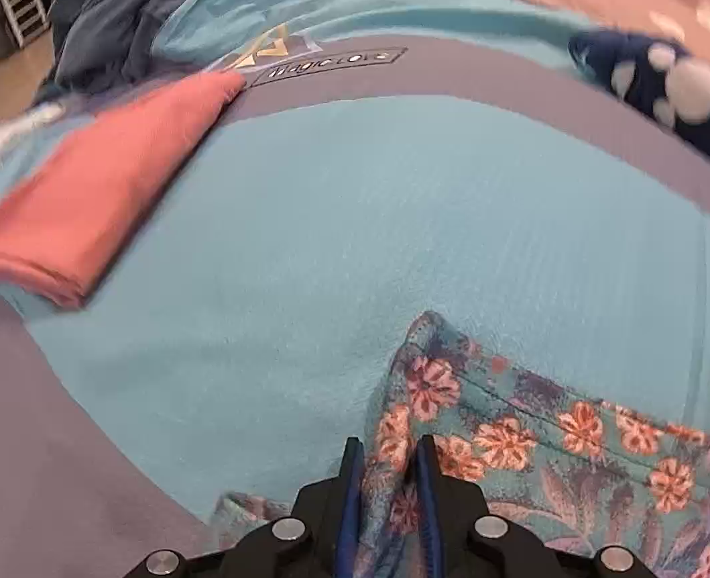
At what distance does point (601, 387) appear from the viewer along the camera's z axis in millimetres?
128

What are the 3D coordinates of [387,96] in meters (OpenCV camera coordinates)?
(0.020, -0.138, 0.271)

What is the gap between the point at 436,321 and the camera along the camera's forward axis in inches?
5.70

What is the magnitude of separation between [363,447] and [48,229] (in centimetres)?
34.2

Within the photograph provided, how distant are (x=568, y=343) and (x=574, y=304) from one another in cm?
1.8

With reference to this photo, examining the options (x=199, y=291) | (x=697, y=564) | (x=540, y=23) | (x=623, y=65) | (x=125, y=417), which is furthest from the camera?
(x=540, y=23)

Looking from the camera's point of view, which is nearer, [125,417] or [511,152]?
[125,417]

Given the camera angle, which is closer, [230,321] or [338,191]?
[230,321]

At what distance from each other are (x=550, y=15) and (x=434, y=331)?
1.601 feet

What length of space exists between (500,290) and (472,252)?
2.1 centimetres

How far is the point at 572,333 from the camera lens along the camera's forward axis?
5.56 inches

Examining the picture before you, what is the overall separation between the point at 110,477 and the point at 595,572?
172mm

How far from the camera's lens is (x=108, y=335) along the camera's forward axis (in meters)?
0.20

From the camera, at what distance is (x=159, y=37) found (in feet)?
1.60

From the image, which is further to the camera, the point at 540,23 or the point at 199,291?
the point at 540,23

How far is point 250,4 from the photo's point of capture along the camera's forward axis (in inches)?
20.48

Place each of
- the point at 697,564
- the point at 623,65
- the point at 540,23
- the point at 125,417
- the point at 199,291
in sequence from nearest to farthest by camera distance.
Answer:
1. the point at 697,564
2. the point at 125,417
3. the point at 199,291
4. the point at 623,65
5. the point at 540,23

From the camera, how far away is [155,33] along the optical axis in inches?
19.16

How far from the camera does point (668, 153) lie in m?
0.22

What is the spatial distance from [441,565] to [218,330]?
13.3cm

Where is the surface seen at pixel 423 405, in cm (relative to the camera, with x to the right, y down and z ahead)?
(2.1, 3.7, 12.5)

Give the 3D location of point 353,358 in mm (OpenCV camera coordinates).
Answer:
(-1, 25, 148)

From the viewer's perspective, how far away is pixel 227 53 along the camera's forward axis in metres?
0.51
